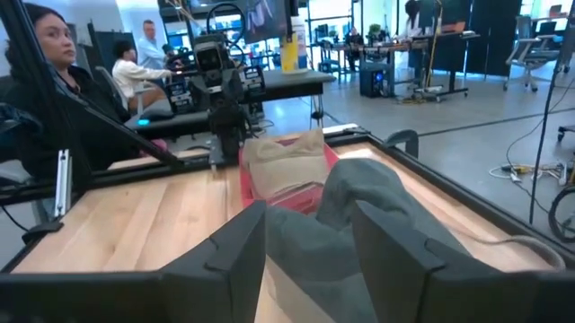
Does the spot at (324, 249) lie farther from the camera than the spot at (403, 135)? no
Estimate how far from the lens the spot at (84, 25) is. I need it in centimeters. ~370.2 centimeters
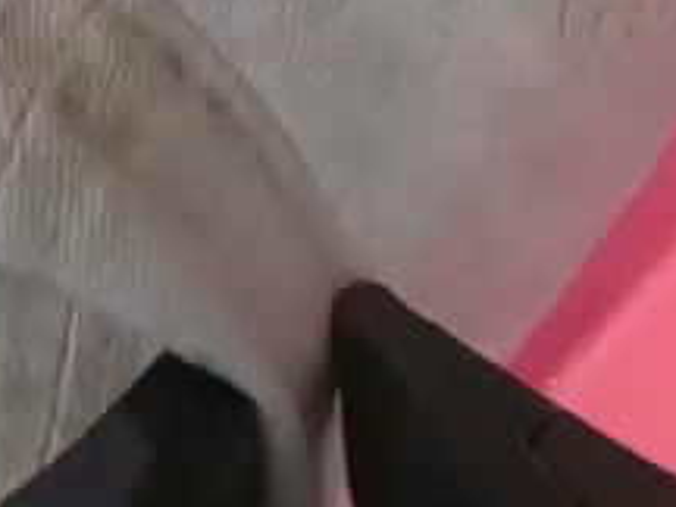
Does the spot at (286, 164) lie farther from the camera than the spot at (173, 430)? yes
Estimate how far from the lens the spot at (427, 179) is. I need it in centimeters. ~11.7 centimeters
